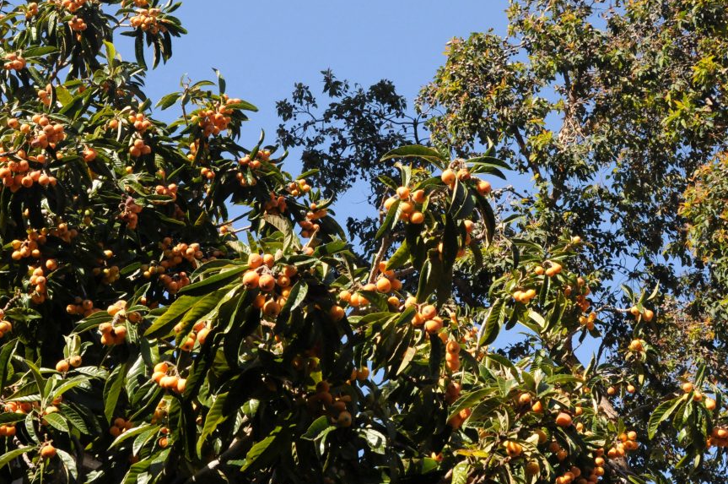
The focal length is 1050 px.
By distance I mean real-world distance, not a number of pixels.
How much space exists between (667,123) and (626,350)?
22.6ft

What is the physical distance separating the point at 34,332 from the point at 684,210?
28.4 ft

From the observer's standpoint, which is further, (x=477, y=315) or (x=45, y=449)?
(x=477, y=315)

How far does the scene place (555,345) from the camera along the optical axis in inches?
223

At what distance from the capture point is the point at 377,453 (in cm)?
463

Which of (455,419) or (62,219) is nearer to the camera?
(455,419)

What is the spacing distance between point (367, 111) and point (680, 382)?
6491 millimetres

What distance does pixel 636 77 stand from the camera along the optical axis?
13.6m

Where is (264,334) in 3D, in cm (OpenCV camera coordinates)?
(-39, 36, 407)

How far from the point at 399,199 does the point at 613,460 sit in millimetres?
2747

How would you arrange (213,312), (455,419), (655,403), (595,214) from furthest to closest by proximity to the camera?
(595,214)
(655,403)
(455,419)
(213,312)

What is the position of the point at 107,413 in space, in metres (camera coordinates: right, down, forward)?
(-1.02, 0.68, 4.19)

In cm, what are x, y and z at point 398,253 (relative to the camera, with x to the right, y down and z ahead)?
(13, 5, 406)

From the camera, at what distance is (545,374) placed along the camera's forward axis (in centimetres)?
503

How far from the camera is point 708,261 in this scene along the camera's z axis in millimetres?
11929

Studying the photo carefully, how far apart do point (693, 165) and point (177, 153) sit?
29.7 feet

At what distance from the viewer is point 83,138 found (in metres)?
5.61

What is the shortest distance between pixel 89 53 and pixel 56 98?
0.89 metres

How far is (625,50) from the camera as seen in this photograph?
45.2 ft

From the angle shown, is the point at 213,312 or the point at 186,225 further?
the point at 186,225

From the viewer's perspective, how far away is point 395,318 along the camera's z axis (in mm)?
4202

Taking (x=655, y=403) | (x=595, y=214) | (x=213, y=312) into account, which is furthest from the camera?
(x=595, y=214)

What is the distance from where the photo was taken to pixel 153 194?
5754 mm
